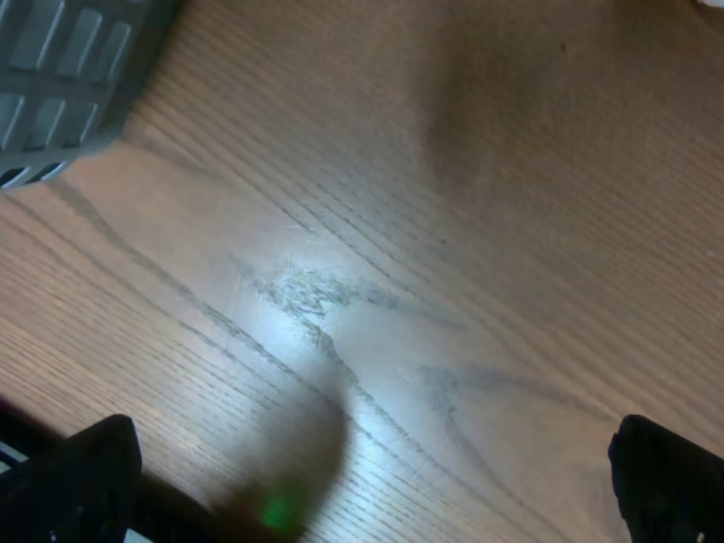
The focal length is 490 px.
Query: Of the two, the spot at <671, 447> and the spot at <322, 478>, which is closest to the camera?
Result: the spot at <671, 447>
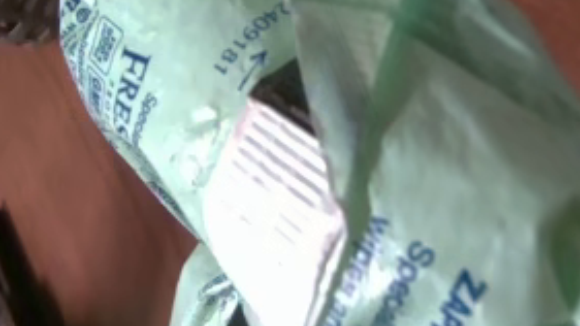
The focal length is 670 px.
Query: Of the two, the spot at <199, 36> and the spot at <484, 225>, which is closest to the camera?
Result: the spot at <484, 225>
